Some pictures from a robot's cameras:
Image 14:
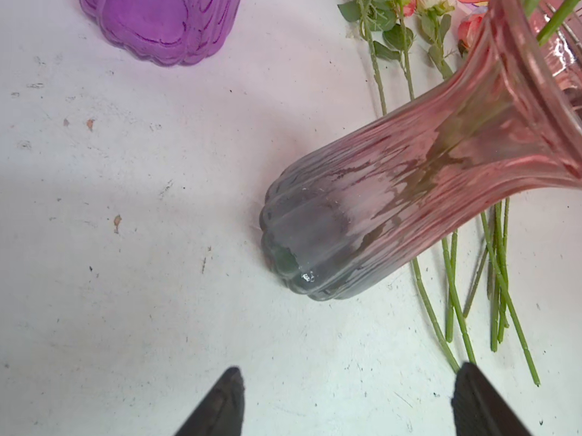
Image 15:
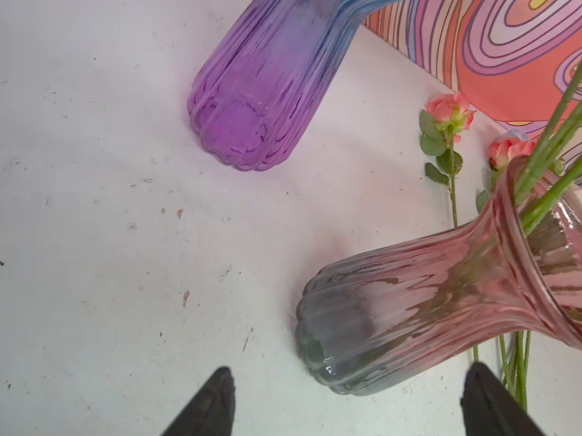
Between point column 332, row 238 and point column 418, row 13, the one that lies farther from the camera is point column 418, row 13.
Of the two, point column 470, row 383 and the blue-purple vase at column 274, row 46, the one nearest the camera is point column 470, row 383.
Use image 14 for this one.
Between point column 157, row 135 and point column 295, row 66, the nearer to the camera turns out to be point column 157, row 135.
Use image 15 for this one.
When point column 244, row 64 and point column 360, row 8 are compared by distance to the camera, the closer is point column 360, row 8.
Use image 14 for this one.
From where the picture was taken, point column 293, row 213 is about 23.8 centimetres away.
